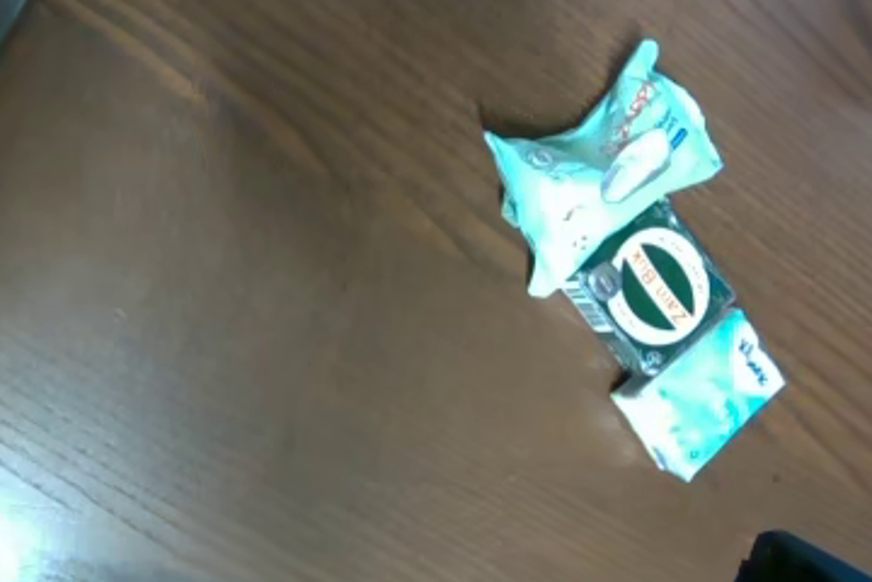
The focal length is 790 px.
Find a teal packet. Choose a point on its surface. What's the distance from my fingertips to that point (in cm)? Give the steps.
Where the fingertips would meet: pixel (345, 579), depth ≈ 9.5 cm
Teal packet: pixel (592, 175), depth ≈ 35.2 cm
Ahead = object depth - fingertip depth = 35.2 - 9.5 = 25.7 cm
Right of the fingertips ≈ 10.8 cm
Down from the fingertips ≈ -9.0 cm
Total distance = sqrt(ahead^2 + right^2 + down^2) = sqrt(25.7^2 + 10.8^2 + (-9.0)^2) = 29.3 cm
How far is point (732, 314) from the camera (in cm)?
38.0
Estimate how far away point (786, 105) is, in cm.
42.2
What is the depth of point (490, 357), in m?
0.381
